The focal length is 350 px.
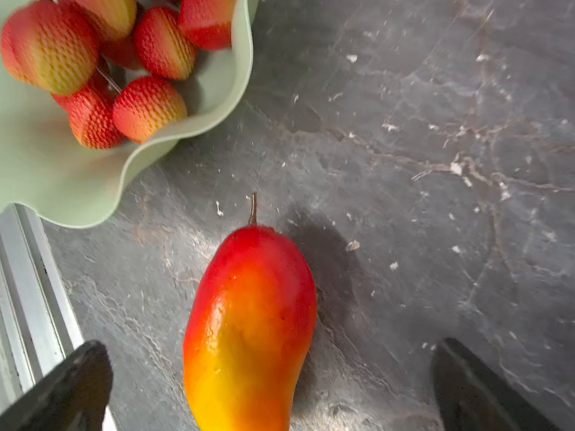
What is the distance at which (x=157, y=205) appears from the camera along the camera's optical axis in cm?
21.1

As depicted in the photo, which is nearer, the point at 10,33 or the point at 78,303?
the point at 10,33

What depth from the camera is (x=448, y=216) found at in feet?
0.502

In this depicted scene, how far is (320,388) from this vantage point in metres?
0.167

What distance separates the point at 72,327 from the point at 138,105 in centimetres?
14.3

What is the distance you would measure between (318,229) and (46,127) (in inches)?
7.18

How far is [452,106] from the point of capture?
156mm

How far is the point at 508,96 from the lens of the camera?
148 millimetres

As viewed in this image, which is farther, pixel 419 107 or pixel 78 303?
pixel 78 303

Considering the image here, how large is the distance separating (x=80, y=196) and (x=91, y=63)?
0.200 feet

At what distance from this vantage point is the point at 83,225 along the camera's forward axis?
5.89 inches

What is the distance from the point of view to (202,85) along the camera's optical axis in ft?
0.665

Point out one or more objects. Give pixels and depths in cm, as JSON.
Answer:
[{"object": "pale green fruit bowl", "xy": [21, 148], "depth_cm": 19.7}]

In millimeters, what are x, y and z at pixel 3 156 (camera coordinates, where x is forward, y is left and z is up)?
(190, 162, 31)

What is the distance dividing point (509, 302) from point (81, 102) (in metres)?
0.224

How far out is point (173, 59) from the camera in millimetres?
183

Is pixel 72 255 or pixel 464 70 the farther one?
pixel 72 255

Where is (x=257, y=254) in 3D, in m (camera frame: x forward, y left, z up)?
(0.141, 0.012, -0.014)
